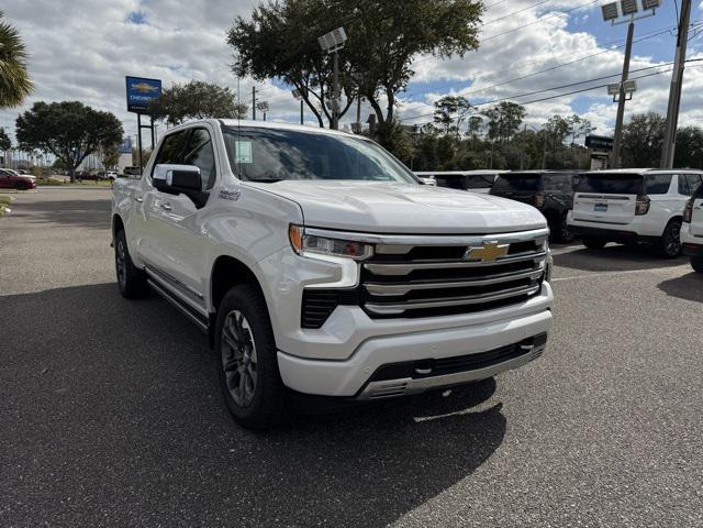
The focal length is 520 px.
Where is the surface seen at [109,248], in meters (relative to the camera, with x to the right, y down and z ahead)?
(-4.76, -0.31, 10.30)

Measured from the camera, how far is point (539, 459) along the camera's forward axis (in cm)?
288

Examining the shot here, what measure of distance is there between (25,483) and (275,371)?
4.28ft

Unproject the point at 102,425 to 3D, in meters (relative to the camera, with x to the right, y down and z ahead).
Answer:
(-1.49, 0.97, 3.14)

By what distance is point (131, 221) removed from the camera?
554 cm

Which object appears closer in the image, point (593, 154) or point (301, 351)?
point (301, 351)

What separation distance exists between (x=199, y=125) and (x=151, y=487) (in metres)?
2.84

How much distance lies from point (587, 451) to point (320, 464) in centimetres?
152

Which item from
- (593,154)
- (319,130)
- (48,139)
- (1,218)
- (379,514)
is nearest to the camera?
(379,514)

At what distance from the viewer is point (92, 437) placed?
9.85 feet

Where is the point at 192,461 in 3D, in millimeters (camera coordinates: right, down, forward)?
(-842, 1046, 2781)

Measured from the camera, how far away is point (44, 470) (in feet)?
8.74

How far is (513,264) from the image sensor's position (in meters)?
2.98

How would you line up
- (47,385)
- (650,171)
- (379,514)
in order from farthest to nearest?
(650,171) → (47,385) → (379,514)

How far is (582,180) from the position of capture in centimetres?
1113

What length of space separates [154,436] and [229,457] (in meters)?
0.53

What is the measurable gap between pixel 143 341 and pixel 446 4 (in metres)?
23.3

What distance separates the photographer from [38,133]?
6562 centimetres

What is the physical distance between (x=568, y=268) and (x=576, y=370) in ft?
17.4

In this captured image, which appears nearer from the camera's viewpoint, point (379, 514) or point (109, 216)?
point (379, 514)

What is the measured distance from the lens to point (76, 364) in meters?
4.09

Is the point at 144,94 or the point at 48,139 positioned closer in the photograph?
the point at 144,94

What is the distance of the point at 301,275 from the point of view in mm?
2488
